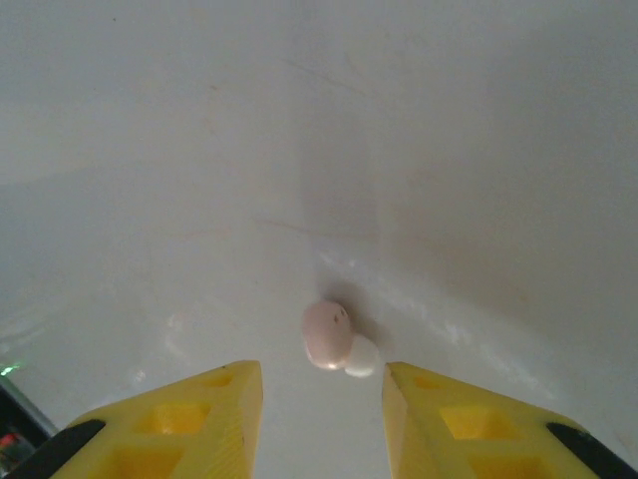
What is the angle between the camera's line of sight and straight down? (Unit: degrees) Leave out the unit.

34

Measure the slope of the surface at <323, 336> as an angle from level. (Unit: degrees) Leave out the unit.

34

